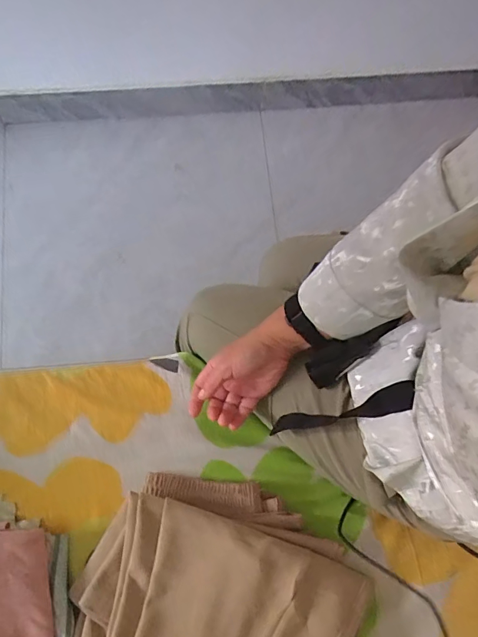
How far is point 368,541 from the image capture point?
1.805ft

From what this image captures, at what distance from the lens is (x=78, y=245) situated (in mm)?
1344

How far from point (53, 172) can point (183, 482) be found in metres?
1.380

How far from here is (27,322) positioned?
119.7 centimetres

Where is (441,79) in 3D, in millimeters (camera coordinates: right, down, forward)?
(630, -718, 1609)

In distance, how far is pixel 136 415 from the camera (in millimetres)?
587

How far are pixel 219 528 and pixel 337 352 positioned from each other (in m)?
0.253

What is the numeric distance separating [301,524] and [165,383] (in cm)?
27.7

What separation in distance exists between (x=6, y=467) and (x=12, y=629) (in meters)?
0.206

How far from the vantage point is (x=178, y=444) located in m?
0.571

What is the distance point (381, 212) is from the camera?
1.410 ft

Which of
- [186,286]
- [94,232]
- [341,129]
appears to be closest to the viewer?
[186,286]

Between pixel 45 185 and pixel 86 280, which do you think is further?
pixel 45 185

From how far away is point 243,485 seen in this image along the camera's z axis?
1.760 ft

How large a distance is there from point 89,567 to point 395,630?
408mm

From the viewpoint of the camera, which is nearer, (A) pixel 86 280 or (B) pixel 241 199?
(A) pixel 86 280

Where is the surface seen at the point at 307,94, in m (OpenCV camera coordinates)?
(0.214, -0.705, 1.633)

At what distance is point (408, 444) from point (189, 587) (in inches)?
11.95

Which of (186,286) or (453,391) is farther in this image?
(186,286)

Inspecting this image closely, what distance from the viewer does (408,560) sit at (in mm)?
534

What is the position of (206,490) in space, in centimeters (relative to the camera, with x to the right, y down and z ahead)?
(-4.3, 23.2, 52.6)

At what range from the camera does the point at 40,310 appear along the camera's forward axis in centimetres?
121.6

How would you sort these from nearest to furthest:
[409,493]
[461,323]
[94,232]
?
[461,323] → [409,493] → [94,232]
